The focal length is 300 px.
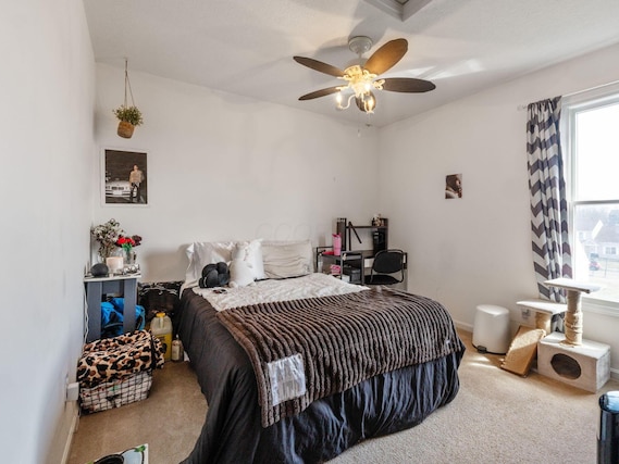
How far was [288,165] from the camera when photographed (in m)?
3.95

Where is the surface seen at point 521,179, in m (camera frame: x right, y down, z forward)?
(2.14, -0.53, 2.96)

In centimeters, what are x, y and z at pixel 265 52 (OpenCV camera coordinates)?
(-37, -155, 264)

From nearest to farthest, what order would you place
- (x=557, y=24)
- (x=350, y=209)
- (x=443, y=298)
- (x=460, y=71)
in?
(x=557, y=24)
(x=460, y=71)
(x=443, y=298)
(x=350, y=209)

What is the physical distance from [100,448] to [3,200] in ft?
5.25

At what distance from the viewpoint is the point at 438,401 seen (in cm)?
205

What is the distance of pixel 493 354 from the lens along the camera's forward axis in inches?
114

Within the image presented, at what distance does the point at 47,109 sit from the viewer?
51.0 inches

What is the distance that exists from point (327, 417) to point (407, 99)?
11.2 ft

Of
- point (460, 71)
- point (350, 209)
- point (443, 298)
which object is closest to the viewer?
point (460, 71)

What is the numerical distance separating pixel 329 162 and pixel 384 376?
3081 millimetres

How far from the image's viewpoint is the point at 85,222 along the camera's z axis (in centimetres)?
248

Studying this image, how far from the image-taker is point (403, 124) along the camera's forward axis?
4277 millimetres

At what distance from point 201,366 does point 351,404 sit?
1001 millimetres

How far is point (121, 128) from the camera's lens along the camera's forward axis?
2.69 m

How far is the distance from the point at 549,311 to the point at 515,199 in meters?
1.14

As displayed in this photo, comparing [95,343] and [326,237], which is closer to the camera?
[95,343]

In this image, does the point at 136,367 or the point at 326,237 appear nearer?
the point at 136,367

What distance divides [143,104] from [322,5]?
2.08 metres

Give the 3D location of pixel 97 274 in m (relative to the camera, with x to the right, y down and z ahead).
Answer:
(-1.65, 0.33, 2.46)

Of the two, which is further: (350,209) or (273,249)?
(350,209)

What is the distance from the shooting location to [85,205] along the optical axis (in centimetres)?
246

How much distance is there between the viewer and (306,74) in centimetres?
302
